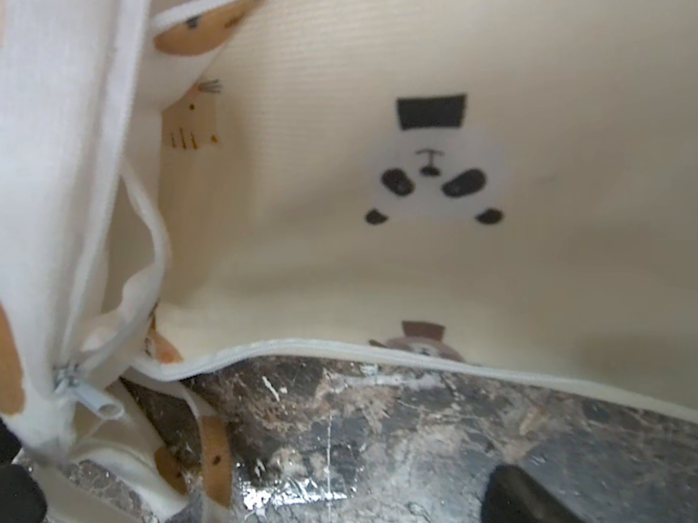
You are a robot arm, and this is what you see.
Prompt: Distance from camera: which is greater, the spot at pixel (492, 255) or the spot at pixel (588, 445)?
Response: the spot at pixel (588, 445)

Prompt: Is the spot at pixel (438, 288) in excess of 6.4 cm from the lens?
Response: yes

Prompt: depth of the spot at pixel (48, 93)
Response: about 8.7 cm

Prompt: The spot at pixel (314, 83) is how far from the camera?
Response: about 11.1 cm

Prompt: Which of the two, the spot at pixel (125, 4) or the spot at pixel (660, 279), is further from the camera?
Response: the spot at pixel (660, 279)

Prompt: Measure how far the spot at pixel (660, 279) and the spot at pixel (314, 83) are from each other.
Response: about 7.5 cm

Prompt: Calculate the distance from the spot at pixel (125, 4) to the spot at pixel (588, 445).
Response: about 17.1 cm

